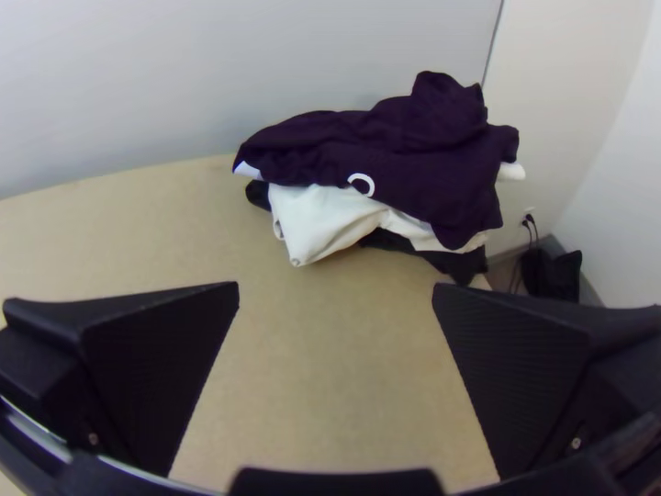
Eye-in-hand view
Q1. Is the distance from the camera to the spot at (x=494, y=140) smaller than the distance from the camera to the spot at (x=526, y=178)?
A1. yes

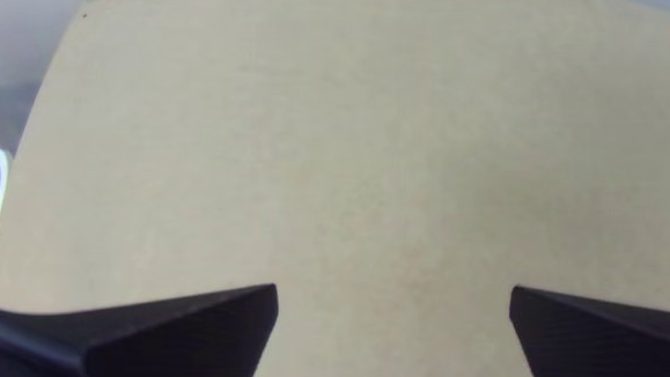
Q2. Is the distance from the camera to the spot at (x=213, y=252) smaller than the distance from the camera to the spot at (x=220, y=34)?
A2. yes

